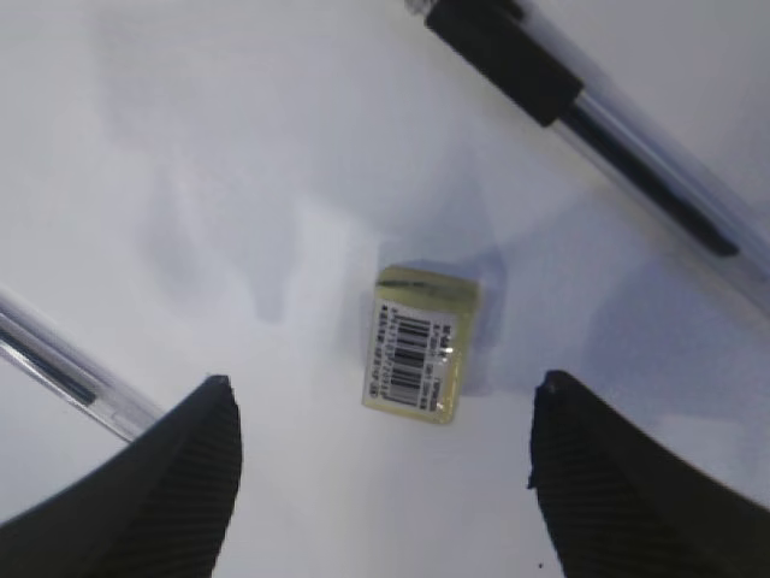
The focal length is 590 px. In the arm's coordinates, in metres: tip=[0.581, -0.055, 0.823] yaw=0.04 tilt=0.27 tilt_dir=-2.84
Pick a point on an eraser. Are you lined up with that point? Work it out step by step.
Eraser: pixel (420, 344)
Going straight down, the gripper lands at: (394, 356)
Error right in the image ≈ 0.006 m
Error up in the image ≈ 0.004 m
Image right, in the arm's axes = (cos(yaw), sin(yaw)) = (cos(0.04), sin(0.04)) = (0.999, 0.040)
Image up, in the arm's axes = (-sin(yaw), cos(yaw)) = (-0.040, 0.999)
Move = error right × image right + error up × image up = 0.006 × (0.999, 0.040) + 0.004 × (-0.040, 0.999) = (0.006, 0.004) m
New position = tip + move = (0.581, -0.055) + (0.006, 0.004) = (0.587, -0.051) m
Length of the move = √(0.006² + 0.004²) = 0.007 m
Lined up (within 0.02 m)? 0.007 < 0.02, so yes
